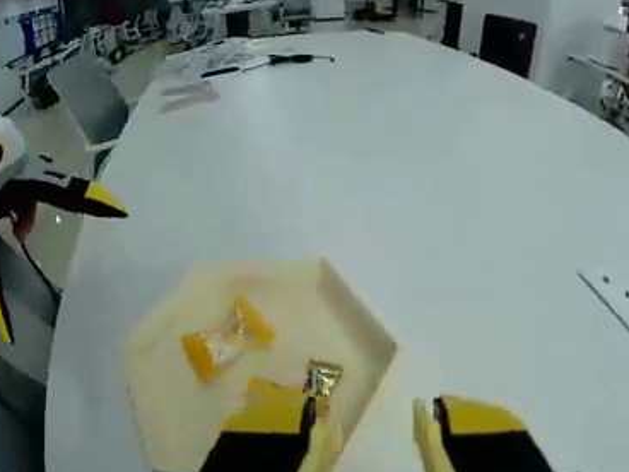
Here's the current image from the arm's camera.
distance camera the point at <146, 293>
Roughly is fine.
Approx. 35 cm.
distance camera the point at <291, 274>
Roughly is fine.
Approx. 33 cm.
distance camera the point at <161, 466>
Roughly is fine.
Approx. 19 cm.
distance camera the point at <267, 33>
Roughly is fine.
Approx. 480 cm.
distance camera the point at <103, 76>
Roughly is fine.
Approx. 136 cm.
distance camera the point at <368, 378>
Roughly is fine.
Approx. 25 cm.
